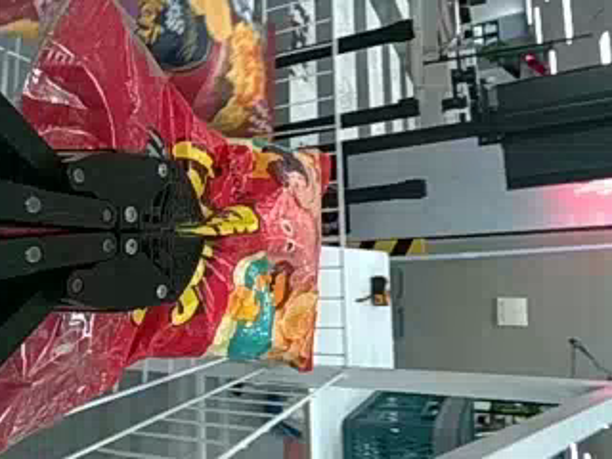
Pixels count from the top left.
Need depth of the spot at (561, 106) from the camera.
109.1 cm

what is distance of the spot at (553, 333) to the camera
160.6 cm

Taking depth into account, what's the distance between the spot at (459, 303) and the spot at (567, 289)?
43.6 cm

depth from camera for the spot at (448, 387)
31.8 cm

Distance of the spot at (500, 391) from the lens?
30.5 cm

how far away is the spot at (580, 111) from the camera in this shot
106.0 cm

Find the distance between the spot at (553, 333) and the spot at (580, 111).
96.4 cm

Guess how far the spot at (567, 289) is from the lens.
160.1 cm

